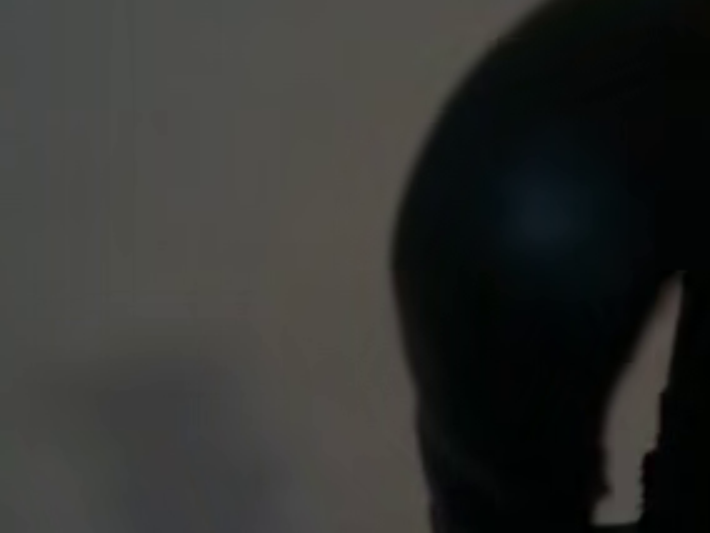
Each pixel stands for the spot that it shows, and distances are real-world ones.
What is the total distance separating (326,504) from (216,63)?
1.024 ft

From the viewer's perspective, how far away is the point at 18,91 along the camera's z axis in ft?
1.041

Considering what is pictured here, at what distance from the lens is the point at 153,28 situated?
302mm

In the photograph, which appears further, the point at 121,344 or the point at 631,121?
the point at 121,344

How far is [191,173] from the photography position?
0.347m

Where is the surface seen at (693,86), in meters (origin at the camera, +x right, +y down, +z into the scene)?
(0.021, -0.011, 0.062)

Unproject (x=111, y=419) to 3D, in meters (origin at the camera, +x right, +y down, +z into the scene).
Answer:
(-0.107, 0.068, 0.464)

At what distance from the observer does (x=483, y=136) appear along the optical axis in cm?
6.6

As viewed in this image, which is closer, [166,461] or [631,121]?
[631,121]

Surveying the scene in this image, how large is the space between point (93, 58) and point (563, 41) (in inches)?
10.24

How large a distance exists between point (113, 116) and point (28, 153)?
0.032 m

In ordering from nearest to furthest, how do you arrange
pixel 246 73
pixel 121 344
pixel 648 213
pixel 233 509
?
pixel 648 213 < pixel 246 73 < pixel 121 344 < pixel 233 509

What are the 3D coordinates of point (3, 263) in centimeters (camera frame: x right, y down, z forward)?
(-12.1, 0.0, 37.7)

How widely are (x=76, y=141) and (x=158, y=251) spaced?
0.057 m

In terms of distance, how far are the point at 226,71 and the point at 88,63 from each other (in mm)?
38

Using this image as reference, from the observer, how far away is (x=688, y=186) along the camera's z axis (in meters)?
0.059

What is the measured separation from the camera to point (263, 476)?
20.55 inches

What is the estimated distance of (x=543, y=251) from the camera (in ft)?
0.199

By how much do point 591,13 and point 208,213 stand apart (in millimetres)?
299

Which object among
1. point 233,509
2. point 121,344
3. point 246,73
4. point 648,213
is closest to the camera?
point 648,213

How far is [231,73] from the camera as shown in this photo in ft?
1.034

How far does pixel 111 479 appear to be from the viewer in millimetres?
510

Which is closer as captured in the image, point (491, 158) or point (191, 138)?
point (491, 158)
